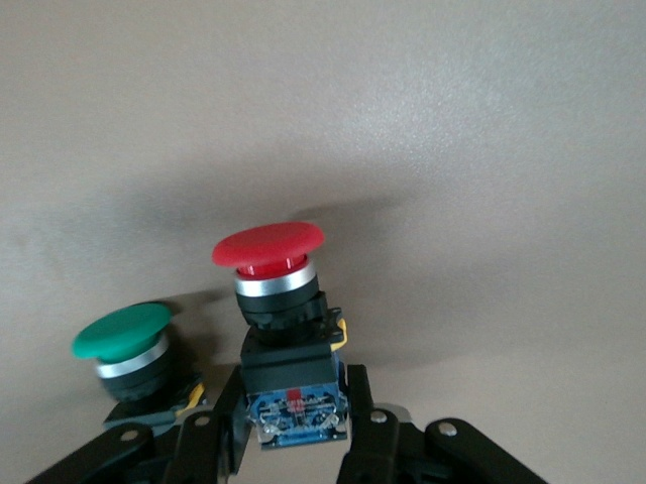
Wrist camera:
From where the camera stands, is the spot at (97, 391) or the red button near (270, 247) closer? Answer: The red button near (270, 247)
Distance of the green twin near (124, 338) from the lens? (in cm) A rough figure will do. Answer: 15 centimetres
Camera-to-spot at (163, 36) range? (in cm) A rough figure will do. Answer: 15 centimetres
Which is closer to the camera if you compare the spot at (404, 19) and the spot at (131, 469)? Answer: The spot at (131, 469)
What is the depth value of the spot at (521, 27)? (in cm) A rough figure will do. Answer: 15 centimetres
Camera distance of the spot at (481, 391)? (in cm) A rough figure will do. Answer: 18 centimetres
I want to know how far the spot at (530, 267) is from the camera. (in cm) A rough figure will do. Answer: 16 centimetres
Based on this photo, what's the distance between the spot at (521, 27) and the red button near (270, 247)? (in cm) A rough figure will do. Answer: 13 centimetres
